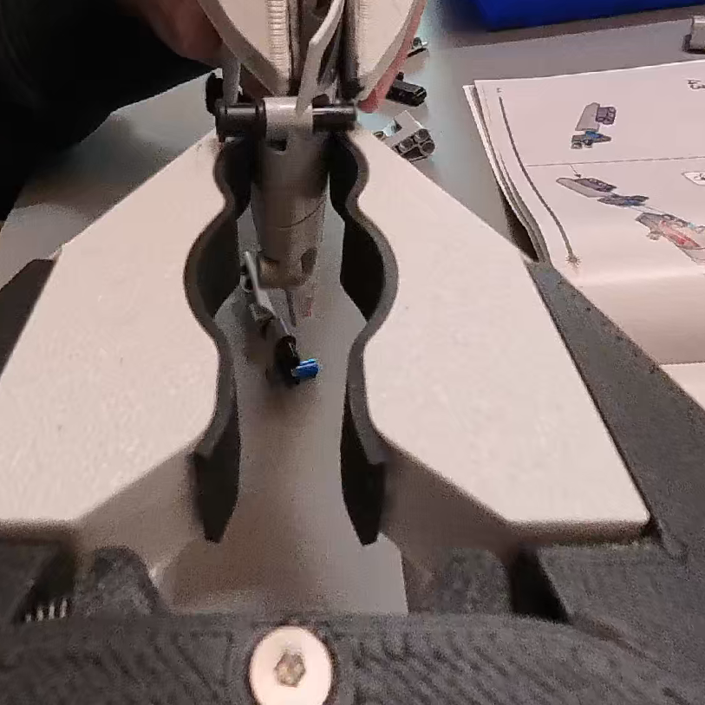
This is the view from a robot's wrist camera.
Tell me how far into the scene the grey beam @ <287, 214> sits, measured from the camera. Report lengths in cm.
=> 13.0 centimetres from the camera.
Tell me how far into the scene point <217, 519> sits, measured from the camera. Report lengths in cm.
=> 8.4 centimetres from the camera.
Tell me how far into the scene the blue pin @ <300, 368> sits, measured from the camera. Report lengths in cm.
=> 22.6 centimetres from the camera.
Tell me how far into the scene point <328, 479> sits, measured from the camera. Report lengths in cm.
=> 20.8 centimetres from the camera.
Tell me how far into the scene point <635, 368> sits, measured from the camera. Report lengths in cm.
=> 8.4 centimetres from the camera.
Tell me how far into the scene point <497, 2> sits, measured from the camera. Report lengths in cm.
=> 37.5 centimetres from the camera.
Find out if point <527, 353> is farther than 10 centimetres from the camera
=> no
